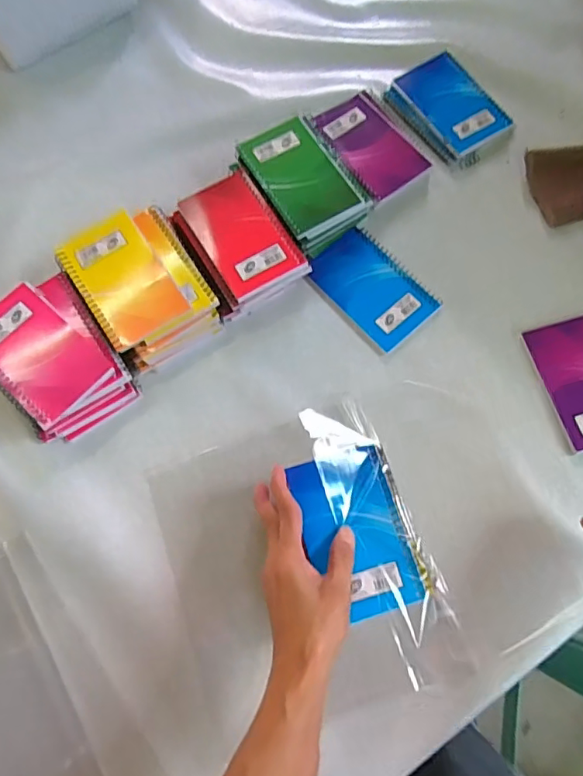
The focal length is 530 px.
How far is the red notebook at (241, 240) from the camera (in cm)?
54.1
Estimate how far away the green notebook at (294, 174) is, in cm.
56.5
